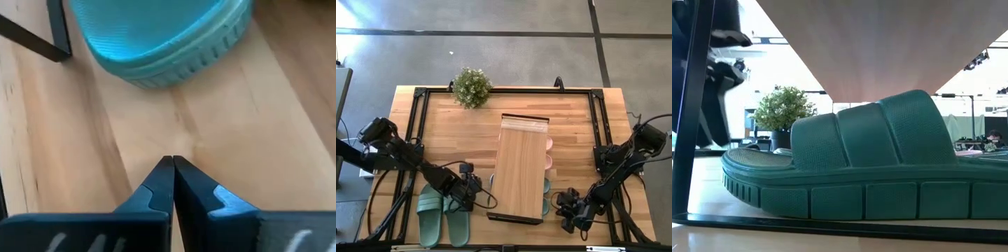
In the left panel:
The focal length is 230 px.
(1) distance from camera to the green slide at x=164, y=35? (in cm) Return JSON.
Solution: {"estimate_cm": 8.6}
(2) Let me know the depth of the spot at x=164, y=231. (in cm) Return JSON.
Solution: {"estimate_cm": 3.5}
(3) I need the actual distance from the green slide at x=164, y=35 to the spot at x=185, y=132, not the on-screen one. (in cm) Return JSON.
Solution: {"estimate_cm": 4.6}
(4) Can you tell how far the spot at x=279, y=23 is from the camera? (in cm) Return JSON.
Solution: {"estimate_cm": 10.4}
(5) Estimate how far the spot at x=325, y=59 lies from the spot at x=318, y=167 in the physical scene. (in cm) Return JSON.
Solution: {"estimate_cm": 4.5}
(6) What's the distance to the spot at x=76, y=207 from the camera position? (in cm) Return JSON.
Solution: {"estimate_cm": 12.6}
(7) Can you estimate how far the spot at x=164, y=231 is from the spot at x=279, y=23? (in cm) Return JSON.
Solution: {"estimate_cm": 10.5}
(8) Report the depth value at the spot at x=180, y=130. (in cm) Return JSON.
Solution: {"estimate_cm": 11.2}
